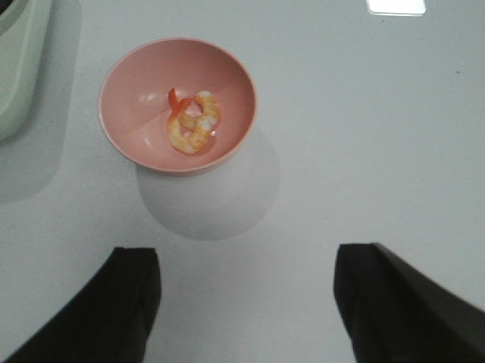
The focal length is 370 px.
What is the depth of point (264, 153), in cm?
36.9
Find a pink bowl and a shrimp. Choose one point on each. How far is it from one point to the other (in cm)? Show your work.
Pink bowl: pixel (191, 66), depth ≈ 36.0 cm
Shrimp: pixel (199, 125), depth ≈ 35.5 cm
Difference in the image plane ≈ 5.8 cm
Depth difference = 36.0 - 35.5 = 0.5 cm
Total distance = √(difference in the image plane² + depth difference²) = √(5.8² + 0.5²) = 5.8 cm
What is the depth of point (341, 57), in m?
0.419
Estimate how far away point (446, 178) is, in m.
0.367
